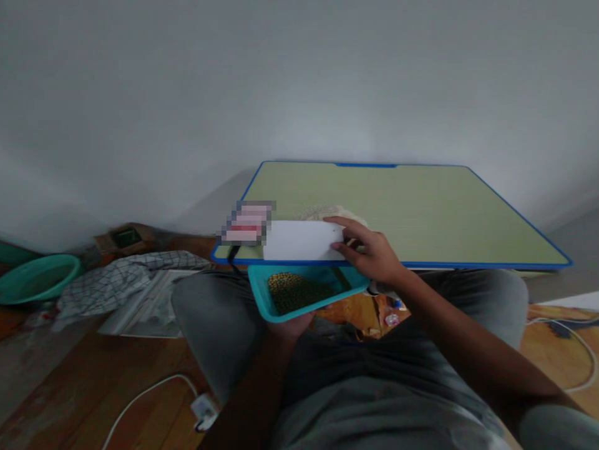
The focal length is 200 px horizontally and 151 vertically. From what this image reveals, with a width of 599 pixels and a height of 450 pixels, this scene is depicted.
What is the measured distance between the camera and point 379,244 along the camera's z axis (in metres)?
0.260

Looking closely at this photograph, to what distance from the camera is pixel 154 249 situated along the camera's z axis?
3.763 ft

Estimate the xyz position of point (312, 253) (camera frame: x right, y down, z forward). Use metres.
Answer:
(0.022, 0.061, 0.318)

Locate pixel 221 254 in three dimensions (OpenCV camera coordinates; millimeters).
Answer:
(-130, 67, 357)

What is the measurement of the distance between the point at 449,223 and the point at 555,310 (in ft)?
3.104

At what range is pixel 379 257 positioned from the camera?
0.846 feet

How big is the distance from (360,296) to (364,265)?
77.2cm

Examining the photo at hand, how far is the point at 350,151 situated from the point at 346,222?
0.460m

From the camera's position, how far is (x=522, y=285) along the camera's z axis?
14.56 inches

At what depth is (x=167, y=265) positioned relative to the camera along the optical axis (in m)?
1.011

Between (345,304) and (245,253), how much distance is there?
0.753m

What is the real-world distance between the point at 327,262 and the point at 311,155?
50.8cm

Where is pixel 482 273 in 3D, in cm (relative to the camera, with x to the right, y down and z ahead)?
(43.7, 15.5, 41.6)

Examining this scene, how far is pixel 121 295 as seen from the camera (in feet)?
2.952

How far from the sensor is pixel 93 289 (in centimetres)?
93.5

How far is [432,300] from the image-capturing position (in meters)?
0.242

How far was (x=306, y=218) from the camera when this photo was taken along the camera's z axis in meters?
0.410
